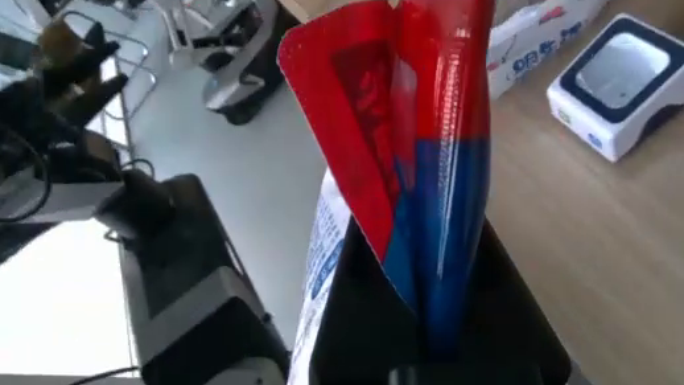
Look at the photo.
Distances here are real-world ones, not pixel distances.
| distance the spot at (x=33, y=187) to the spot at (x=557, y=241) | 21.8 inches. |
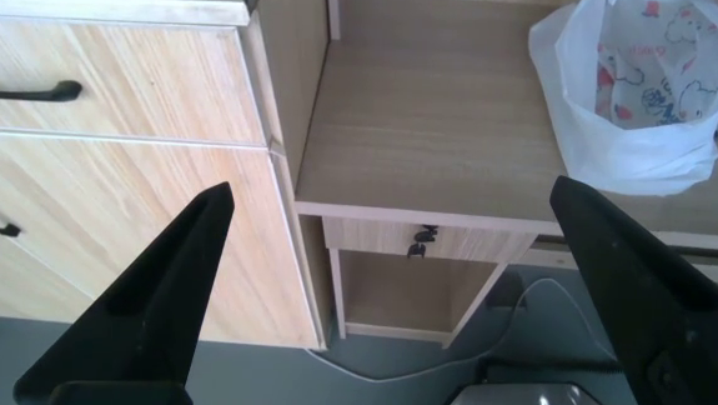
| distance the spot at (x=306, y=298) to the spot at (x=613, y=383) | 33.4 inches. |
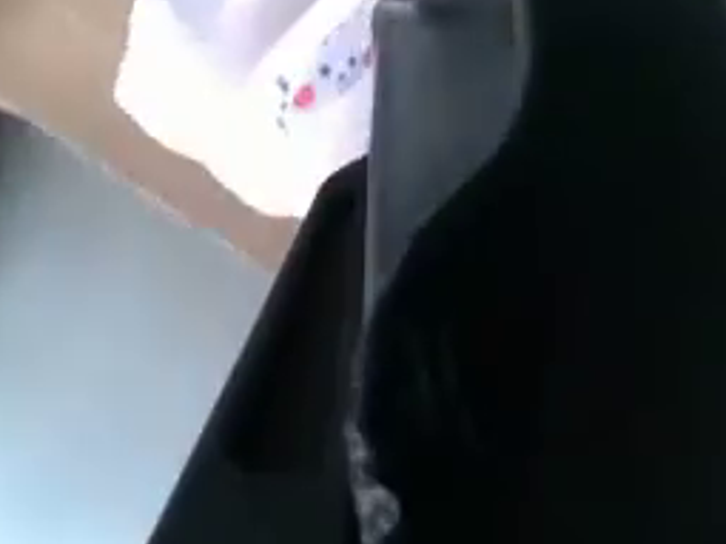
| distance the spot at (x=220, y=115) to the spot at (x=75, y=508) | 55.7 inches. |
